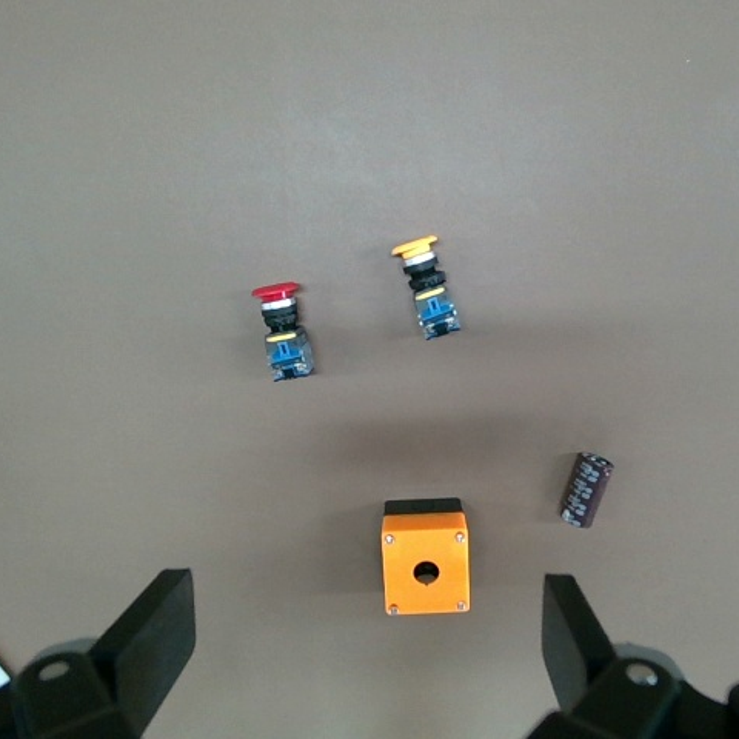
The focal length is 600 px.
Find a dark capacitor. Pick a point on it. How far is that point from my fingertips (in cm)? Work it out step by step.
Where the fingertips would meet: at (374, 588), depth ≈ 16.4 cm
Dark capacitor: at (587, 488), depth ≈ 52.5 cm
Forward = object depth − fingertip depth = 52.5 − 16.4 = 36.1 cm
Right of the fingertips ≈ 16.4 cm
Down from the fingertips ≈ 4.3 cm
Straight-line distance = √(forward² + right² + down²) = √(36.1² + 16.4² + 4.3²) = 39.9 cm
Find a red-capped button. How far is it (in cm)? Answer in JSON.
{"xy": [282, 331], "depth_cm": 48.9}
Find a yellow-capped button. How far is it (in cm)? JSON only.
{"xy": [428, 288], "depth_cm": 48.1}
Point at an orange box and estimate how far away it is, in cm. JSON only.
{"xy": [422, 564], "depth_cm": 51.8}
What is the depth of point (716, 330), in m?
0.520
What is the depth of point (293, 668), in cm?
59.0
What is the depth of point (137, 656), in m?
0.119
